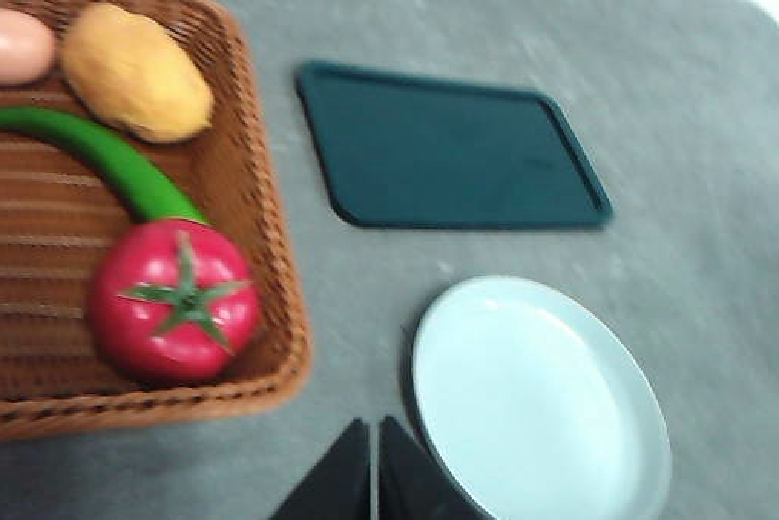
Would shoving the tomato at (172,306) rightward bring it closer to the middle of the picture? Yes
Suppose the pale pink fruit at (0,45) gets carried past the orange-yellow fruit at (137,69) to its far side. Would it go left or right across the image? Right
